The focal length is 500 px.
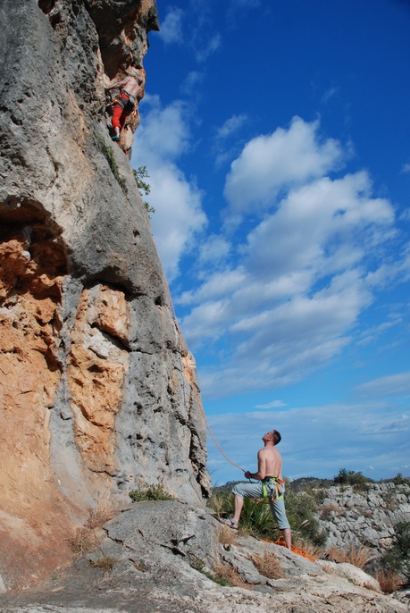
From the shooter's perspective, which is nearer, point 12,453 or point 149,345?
point 12,453

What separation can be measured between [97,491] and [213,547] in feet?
6.77

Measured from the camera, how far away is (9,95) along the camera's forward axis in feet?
21.6

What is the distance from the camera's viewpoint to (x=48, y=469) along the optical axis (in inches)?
279

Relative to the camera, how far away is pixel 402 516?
28.1m

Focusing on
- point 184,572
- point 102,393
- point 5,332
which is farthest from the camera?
point 102,393

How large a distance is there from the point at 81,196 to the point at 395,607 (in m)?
7.26

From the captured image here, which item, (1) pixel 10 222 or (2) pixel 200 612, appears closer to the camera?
(2) pixel 200 612

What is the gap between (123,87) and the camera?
39.8ft

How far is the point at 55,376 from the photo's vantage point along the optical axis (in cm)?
796

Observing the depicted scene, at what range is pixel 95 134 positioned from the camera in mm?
9226

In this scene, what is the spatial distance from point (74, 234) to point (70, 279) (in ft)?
2.42

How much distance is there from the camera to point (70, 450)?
786 cm

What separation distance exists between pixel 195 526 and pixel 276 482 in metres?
2.50

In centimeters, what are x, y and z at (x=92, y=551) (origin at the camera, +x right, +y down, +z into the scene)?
(-140, 306, 620)

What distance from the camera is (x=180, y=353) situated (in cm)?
1216

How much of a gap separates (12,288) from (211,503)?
23.7 ft

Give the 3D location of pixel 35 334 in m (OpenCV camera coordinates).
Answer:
(-2.64, 0.44, 7.80)

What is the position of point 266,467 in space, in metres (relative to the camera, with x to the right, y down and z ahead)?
(1.08, 2.83, 8.77)

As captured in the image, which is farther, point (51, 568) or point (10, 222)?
point (10, 222)

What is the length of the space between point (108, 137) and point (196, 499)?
7.89m

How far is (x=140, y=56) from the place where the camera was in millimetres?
13409

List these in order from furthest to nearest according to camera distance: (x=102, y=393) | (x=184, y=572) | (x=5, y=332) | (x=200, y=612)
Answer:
(x=102, y=393) > (x=5, y=332) > (x=184, y=572) > (x=200, y=612)
